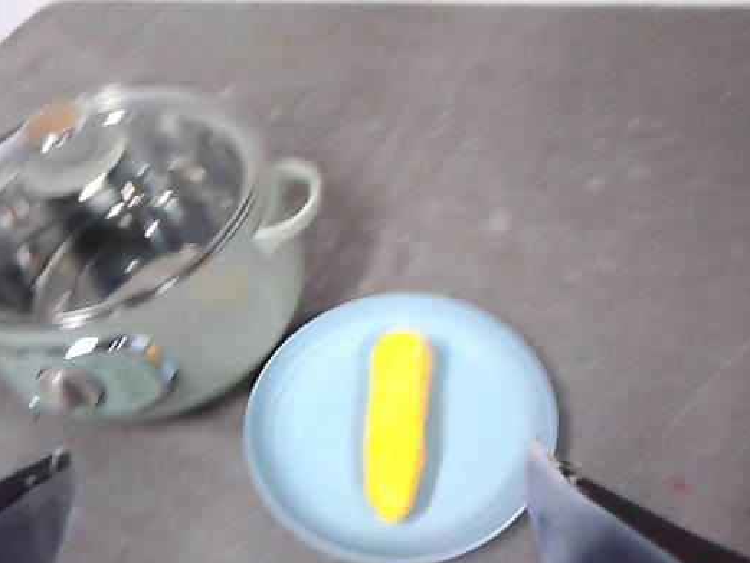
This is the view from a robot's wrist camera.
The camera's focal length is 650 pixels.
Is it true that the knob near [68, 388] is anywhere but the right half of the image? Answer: yes
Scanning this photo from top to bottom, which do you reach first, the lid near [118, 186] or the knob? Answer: the lid
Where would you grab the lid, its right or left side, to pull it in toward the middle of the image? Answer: right
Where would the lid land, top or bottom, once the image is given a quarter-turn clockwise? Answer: top
